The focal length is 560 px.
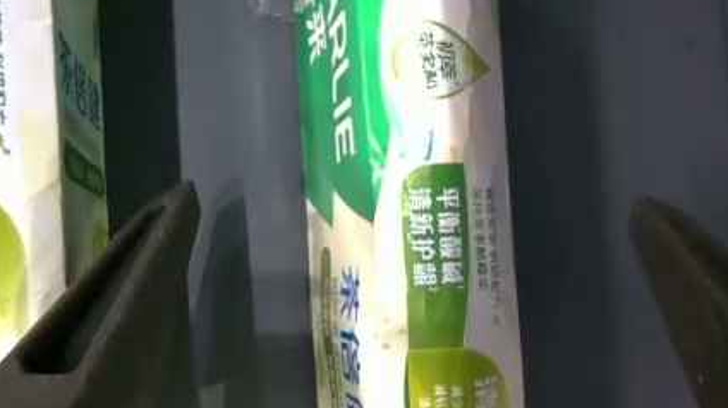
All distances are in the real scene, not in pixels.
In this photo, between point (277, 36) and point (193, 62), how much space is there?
0.029 metres

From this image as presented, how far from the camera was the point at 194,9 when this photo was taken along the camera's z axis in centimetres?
18.1

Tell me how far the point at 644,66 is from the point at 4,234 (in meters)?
0.238

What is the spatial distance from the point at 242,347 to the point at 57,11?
0.103m

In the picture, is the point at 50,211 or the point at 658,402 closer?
the point at 50,211

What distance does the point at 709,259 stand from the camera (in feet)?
0.308

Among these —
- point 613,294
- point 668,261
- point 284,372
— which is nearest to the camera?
point 668,261

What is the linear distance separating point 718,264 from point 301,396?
0.124 meters

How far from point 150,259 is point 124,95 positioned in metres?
0.090

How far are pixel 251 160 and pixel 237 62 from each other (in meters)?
0.032

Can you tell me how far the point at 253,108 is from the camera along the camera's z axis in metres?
0.184

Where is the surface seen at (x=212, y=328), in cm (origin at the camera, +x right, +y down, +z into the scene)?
(-4.6, 3.8, 17.1)

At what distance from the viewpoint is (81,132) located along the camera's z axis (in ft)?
0.427

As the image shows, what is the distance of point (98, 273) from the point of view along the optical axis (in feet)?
0.308

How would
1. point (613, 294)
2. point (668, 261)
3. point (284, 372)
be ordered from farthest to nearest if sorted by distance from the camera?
1. point (613, 294)
2. point (284, 372)
3. point (668, 261)

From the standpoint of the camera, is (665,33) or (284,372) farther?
(665,33)

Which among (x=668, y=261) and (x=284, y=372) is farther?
(x=284, y=372)

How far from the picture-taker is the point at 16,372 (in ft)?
0.247

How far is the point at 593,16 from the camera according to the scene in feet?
0.766

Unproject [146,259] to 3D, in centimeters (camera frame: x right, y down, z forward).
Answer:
(-3.7, 1.0, 9.8)

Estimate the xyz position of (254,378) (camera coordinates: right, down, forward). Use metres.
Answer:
(-0.033, 0.054, 0.172)

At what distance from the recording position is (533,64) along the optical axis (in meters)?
0.222

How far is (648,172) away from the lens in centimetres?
23.3
